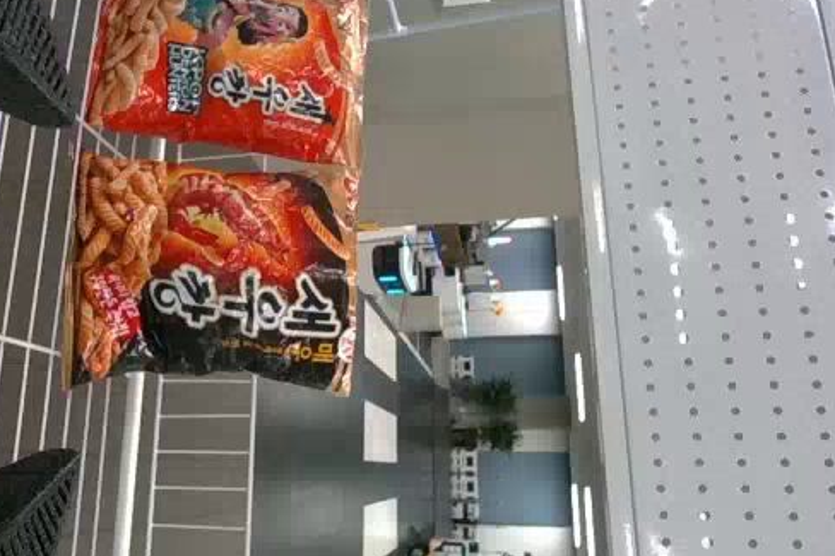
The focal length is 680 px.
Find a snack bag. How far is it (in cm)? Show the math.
Pixel: (207, 271)
Opposite edges: (70, 268), (354, 279)
Span in pixels = √((354 − 70)² + (279 − 268)²) = 284 px
Physical span ≈ 19.5 cm
Distance from the camera = focal length × physical span / span in pixels = 680 × 19.5 / 284 = 46.7 cm
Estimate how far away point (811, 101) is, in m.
0.473
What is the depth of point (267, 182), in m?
0.481
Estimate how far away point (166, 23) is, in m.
0.491
